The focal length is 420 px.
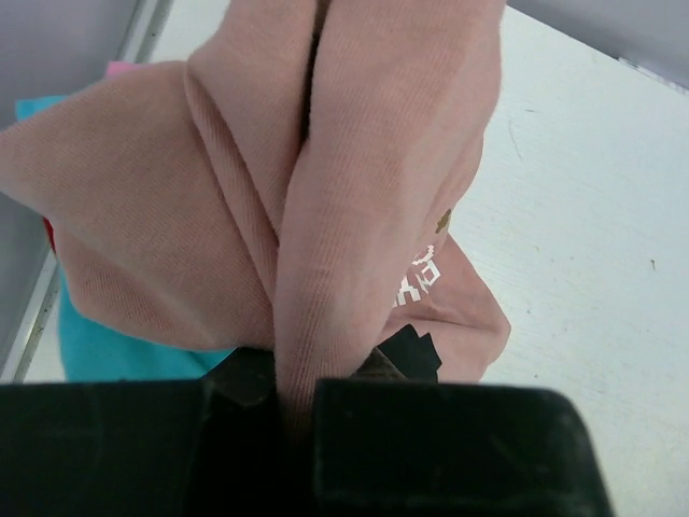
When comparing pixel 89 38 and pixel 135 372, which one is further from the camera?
pixel 89 38

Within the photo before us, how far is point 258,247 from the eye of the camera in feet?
0.31

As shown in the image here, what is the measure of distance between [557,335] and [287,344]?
393 mm

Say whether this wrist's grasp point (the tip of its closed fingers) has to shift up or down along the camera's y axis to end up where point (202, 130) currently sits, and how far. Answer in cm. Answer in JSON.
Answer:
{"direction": "up", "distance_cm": 4.6}

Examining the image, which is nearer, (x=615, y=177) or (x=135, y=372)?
(x=135, y=372)

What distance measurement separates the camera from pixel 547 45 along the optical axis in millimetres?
398

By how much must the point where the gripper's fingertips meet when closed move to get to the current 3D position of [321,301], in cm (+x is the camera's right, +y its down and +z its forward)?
(0.2, -0.9, -6.6)

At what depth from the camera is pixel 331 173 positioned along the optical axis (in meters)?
0.08

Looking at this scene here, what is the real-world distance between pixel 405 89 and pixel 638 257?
44.3 cm

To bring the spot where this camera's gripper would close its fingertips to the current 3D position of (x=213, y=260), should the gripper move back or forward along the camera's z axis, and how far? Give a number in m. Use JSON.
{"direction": "back", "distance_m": 0.050}

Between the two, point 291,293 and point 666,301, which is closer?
point 291,293

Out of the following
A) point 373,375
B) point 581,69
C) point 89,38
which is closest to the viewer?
point 373,375

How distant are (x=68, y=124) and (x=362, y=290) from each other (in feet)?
0.25

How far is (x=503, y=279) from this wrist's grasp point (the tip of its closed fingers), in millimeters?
295

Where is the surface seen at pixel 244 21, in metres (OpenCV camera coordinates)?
(-0.018, -0.048, 0.084)

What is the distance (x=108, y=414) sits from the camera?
0.03 meters

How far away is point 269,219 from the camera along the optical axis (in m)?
0.09

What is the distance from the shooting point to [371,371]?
3.32 inches

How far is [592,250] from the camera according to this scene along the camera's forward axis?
1.340ft

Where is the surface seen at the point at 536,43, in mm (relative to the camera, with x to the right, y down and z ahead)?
(190, -208, 397)

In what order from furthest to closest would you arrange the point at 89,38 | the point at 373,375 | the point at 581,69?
the point at 581,69
the point at 89,38
the point at 373,375

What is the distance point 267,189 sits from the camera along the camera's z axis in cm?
9.1

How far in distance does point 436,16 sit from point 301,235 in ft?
0.16

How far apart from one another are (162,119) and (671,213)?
49.6 cm

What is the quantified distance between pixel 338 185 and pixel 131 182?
0.05 meters

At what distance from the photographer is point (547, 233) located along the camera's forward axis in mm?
401

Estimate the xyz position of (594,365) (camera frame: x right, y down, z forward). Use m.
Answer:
(0.254, 0.101, 0.412)
